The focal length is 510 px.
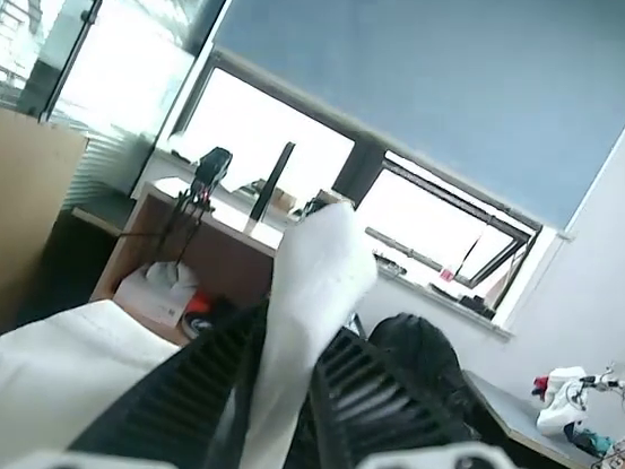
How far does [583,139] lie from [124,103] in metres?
1.863

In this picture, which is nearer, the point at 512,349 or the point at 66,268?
the point at 66,268

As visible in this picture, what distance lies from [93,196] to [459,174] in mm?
1512

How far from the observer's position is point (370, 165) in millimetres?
2360

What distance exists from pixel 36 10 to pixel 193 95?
0.936 metres

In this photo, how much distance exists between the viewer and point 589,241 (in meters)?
2.332

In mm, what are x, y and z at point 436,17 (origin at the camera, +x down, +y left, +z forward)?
(-890, -510, 2106)

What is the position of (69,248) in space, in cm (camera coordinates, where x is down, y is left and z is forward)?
(5.3, 93.9, 198.4)

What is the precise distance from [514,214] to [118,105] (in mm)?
1749

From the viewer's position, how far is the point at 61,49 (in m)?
1.554

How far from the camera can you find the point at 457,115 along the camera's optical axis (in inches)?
85.33

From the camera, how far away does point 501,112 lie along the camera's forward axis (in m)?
2.157

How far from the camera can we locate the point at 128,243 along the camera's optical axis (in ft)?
4.984

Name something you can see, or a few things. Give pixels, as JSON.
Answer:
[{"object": "white shirt", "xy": [311, 274]}]

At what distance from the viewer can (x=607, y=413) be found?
2382 millimetres

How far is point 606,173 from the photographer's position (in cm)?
228.1

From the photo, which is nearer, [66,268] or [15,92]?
[15,92]

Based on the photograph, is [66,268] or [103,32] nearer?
[103,32]
